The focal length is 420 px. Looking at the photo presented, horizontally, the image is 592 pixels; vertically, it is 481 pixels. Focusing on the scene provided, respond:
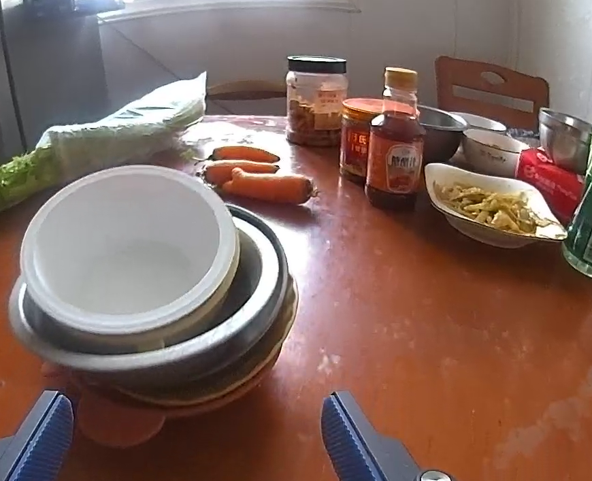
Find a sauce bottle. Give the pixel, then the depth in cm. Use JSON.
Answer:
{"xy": [396, 154], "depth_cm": 43.0}

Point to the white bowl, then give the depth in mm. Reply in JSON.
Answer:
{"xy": [134, 250], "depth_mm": 235}

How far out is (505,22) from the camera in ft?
4.176

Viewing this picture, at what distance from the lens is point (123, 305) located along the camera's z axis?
0.202 meters

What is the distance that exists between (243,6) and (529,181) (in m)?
1.165

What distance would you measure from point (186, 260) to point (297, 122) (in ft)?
1.542

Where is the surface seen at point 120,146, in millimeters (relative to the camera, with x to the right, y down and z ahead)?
(-229, -131, 519)

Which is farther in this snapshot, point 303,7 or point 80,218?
point 303,7

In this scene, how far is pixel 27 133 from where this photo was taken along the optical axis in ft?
3.019

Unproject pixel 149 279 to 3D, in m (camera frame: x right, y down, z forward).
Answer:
(-0.081, 0.021, 0.221)

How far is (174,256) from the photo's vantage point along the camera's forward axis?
0.232m

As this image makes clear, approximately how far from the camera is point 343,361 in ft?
0.858

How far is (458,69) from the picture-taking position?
3.883 feet

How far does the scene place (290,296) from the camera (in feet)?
0.754

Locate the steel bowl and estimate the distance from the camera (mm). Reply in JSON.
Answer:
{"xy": [250, 324], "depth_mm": 181}

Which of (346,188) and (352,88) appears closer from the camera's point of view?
(346,188)

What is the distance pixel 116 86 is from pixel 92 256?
4.604ft

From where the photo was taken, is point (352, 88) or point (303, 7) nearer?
point (303, 7)

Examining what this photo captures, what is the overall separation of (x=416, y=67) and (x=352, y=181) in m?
1.075

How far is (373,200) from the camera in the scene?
0.469 meters
